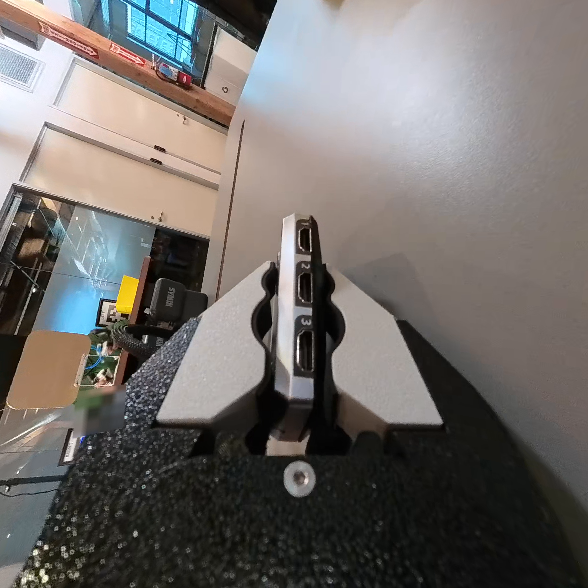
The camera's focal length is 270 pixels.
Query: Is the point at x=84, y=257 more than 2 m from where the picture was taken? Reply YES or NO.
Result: YES.
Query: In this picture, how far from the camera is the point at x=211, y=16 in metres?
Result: 3.82 m.
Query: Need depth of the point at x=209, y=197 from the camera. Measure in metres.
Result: 4.37 m.
